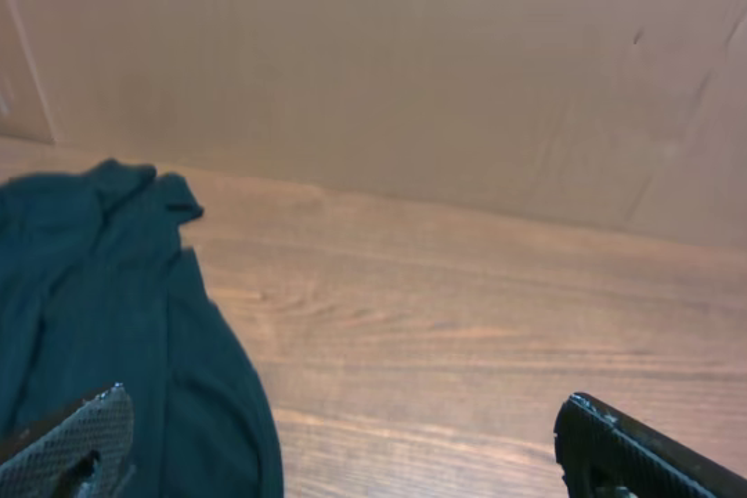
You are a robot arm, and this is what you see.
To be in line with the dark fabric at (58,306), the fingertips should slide 22.6 centimetres left.
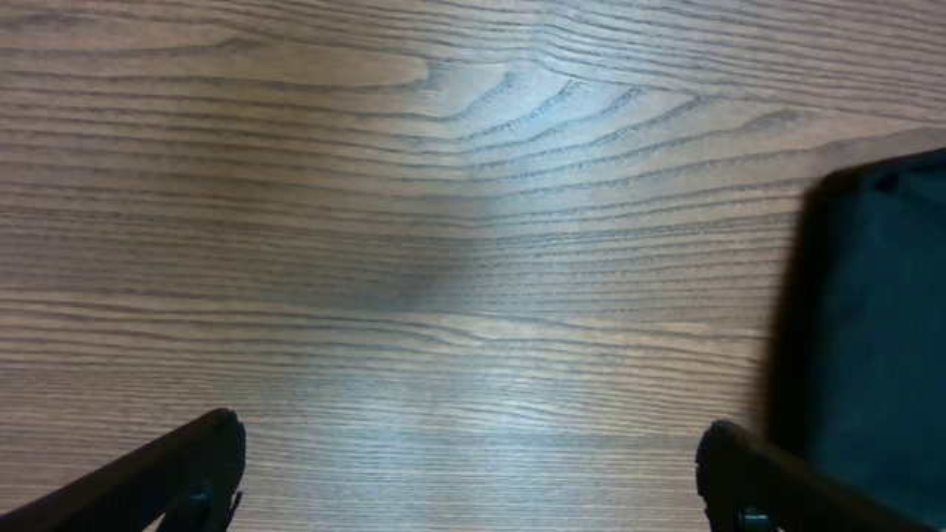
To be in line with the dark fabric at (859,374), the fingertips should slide 22.0 centimetres right.
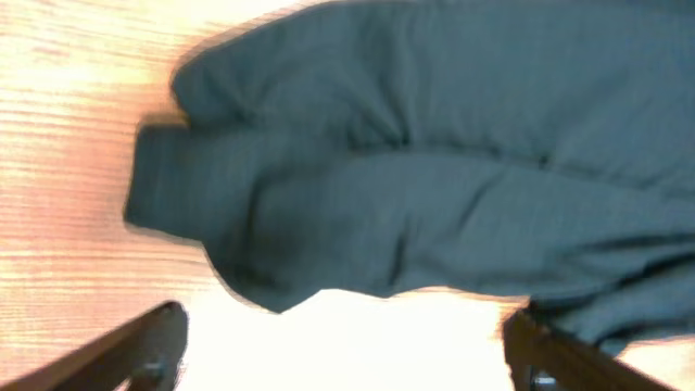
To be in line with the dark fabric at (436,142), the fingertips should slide 6.8 centimetres right.
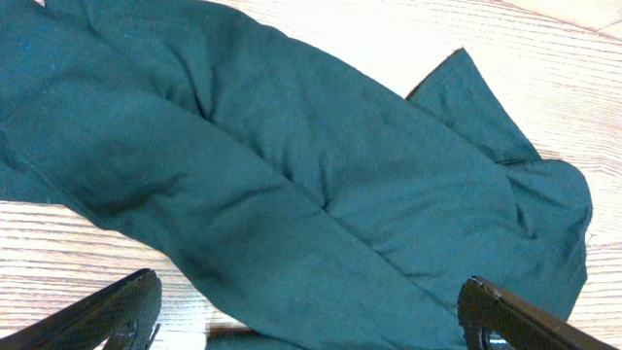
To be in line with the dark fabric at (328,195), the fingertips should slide 1.6 centimetres right.
